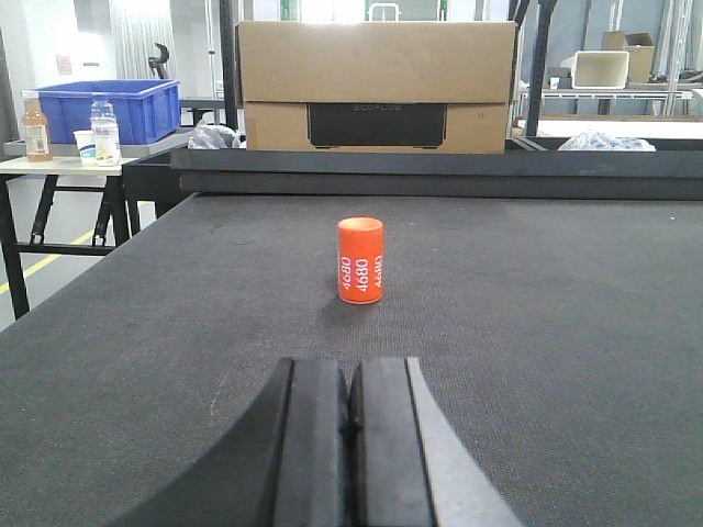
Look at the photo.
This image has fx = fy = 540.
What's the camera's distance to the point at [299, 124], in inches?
I'd estimate 41.4 in.
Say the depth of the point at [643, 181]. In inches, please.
36.2 in from the camera.
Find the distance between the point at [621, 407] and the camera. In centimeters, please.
38.5 cm, roughly.
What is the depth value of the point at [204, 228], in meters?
The point at [204, 228] sits about 0.800 m away.
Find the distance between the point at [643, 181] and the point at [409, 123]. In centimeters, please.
Estimated: 42.1 cm.
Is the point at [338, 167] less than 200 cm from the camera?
Yes.
